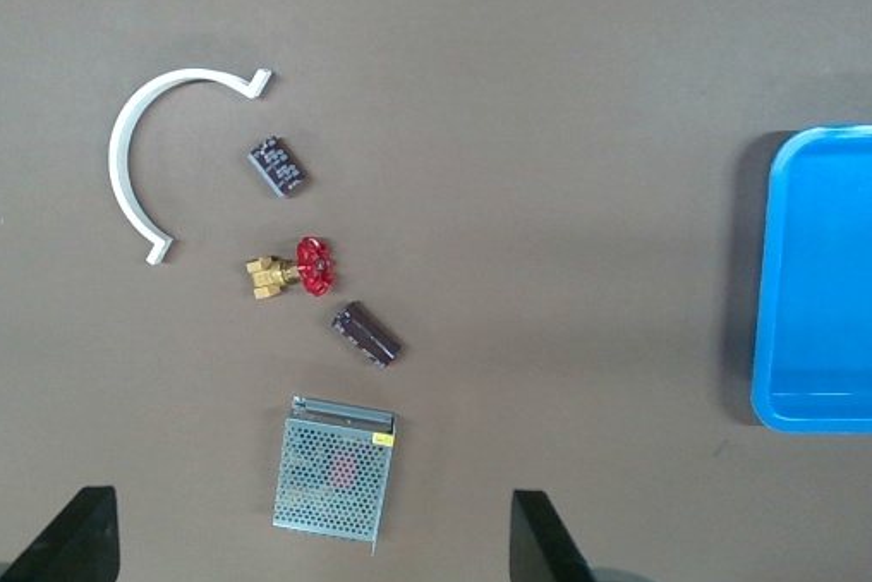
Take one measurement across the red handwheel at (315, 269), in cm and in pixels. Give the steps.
True span ≈ 4.9 cm
Opposite edges: (315, 239), (315, 296)
Span in pixels = 296 - 239 = 57 px
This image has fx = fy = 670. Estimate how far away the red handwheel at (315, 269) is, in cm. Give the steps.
Depth = focal length * true span / span in pixels = 670 * 4.9 / 57 = 57.6 cm
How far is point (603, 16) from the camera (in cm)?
55.5
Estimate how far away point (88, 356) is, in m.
0.641
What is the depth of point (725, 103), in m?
0.562
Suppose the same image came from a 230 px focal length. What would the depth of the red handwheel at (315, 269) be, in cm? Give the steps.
Depth = focal length * true span / span in pixels = 230 * 4.9 / 57 = 19.8 cm
